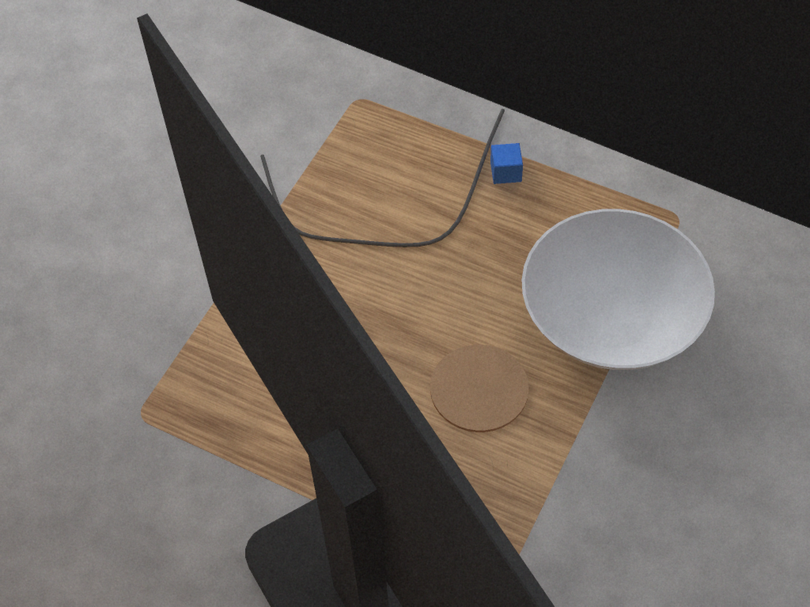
Tell me how far it is between the block near (506, 163) and the coaster near (479, 388). Report lengths in metres.
Answer: 0.26
Please report the distance between the lens and the coaster near (479, 388). Report lengths in metres.
Answer: 1.26
Looking at this photo, is the bowl near (618, 288) farther from the camera than the spot at pixel (657, 150)? Yes or no?
Answer: no
what depth is the block near (506, 163) at
Report lengths in metres.
Answer: 1.38
Tell me the distance between the camera and the spot at pixel (336, 190). Report lengths in metres.
Answer: 1.40
